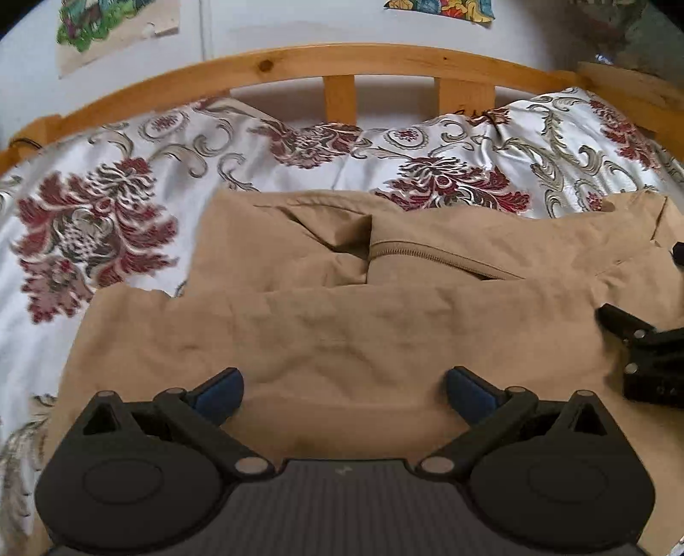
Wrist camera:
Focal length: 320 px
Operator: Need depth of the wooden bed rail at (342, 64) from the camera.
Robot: 38.2 cm
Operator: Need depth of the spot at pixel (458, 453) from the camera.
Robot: 6.3 cm
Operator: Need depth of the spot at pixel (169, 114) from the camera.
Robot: 31.9 cm
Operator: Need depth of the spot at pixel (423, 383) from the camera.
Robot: 13.4 cm
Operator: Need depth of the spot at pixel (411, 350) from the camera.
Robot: 13.6 cm
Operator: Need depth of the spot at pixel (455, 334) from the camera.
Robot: 13.7 cm
